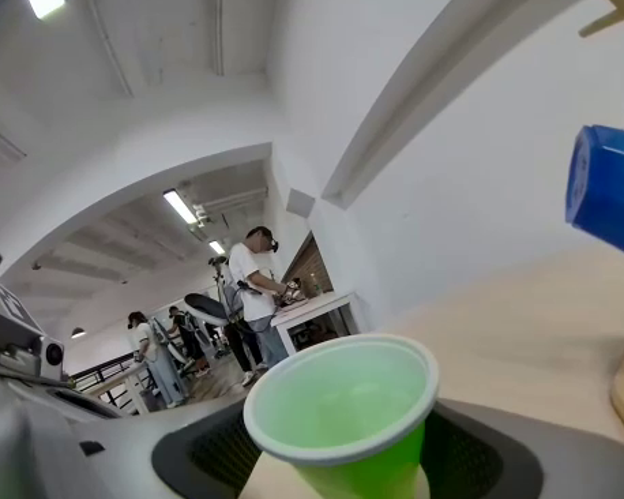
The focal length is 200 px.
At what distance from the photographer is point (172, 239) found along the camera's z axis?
15.127ft

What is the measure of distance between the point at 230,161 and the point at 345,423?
2.063 metres

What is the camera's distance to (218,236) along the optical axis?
16.244 ft

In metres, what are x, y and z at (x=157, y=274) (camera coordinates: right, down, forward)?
(-4.036, 0.498, 4.798)

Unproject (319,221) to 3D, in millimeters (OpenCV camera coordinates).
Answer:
(57, -223, 1656)

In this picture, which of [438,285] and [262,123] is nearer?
[438,285]

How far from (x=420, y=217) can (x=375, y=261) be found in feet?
1.768

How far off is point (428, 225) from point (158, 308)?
5.974m

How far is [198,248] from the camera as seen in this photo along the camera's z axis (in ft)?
16.927

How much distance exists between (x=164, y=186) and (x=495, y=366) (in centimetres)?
225.6

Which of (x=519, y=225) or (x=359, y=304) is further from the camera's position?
(x=359, y=304)

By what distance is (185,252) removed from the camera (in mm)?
5057

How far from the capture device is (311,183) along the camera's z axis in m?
1.648

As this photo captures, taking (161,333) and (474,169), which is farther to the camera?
(161,333)

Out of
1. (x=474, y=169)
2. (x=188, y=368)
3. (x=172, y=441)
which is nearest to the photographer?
(x=172, y=441)

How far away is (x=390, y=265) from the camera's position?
1237 mm

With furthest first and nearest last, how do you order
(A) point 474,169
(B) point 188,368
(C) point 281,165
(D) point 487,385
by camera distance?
(B) point 188,368 → (C) point 281,165 → (A) point 474,169 → (D) point 487,385

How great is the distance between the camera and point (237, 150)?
5.575ft

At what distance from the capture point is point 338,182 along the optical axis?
143.7cm

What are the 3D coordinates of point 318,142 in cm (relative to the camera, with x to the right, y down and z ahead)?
(2.9, -72.3, 135.9)

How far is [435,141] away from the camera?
0.725 meters

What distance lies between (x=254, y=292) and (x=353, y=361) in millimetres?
1520

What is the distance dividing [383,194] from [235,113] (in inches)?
61.74
